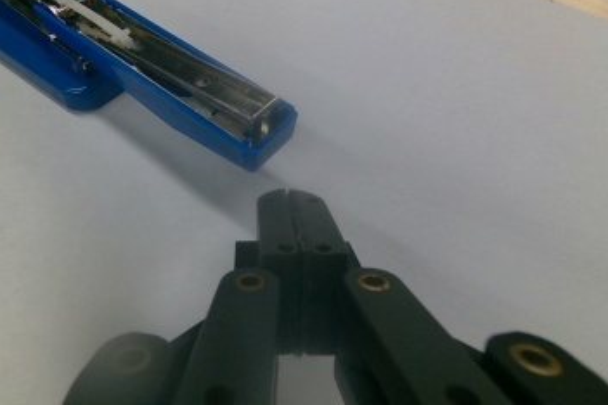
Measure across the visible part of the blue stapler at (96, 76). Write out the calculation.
Real span ~ 4.8 cm
Edge pixels: (76, 112), (135, 12)
Span in the image = sqrt((135 - 76)**2 + (112 - 12)**2) = 116 px
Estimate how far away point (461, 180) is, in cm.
15.4
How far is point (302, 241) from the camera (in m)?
0.080
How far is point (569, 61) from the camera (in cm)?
19.8
